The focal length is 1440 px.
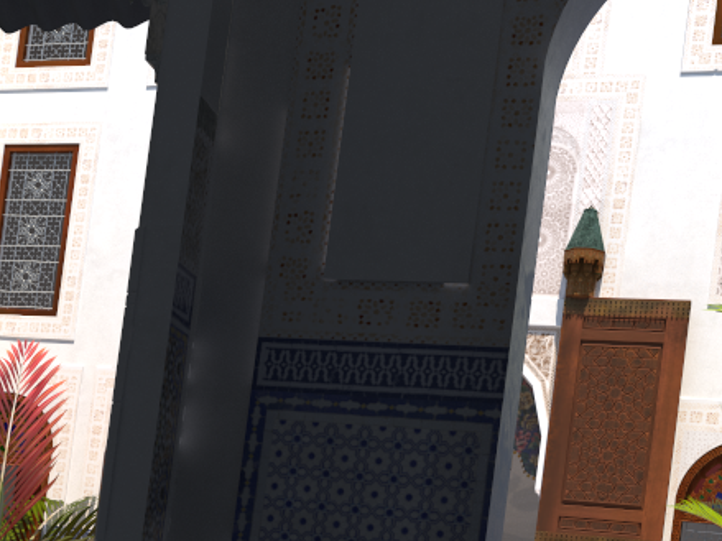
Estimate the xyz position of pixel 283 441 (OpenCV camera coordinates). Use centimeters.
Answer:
(-13, 29, 255)

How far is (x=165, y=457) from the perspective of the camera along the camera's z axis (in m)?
2.56

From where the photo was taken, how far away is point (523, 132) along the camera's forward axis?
2.60 m

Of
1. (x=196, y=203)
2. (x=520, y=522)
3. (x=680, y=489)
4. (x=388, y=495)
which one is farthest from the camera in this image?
(x=520, y=522)

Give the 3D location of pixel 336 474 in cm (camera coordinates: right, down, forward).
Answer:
(-4, 35, 251)

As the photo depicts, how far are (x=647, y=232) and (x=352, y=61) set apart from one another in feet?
15.7

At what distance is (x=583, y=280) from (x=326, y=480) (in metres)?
4.83

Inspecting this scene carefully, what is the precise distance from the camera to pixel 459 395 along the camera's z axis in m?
2.50

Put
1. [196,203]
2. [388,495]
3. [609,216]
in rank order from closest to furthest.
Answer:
[388,495]
[196,203]
[609,216]

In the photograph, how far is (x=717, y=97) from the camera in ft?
24.3

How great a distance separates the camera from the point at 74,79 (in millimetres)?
8353

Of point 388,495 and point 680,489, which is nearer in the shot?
point 388,495

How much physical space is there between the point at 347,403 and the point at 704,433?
4.71 m

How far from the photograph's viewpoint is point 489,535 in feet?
7.51

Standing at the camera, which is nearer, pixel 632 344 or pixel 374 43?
pixel 374 43

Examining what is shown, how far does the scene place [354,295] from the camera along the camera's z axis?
8.52 feet

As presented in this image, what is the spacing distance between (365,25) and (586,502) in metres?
4.57

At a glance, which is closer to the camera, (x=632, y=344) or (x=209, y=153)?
(x=209, y=153)

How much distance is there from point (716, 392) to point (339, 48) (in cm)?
467

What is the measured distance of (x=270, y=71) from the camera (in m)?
2.77

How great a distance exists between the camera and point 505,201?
2.57m

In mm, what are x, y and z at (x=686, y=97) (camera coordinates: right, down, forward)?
(1515, -768, 7438)

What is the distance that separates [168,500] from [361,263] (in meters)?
0.54
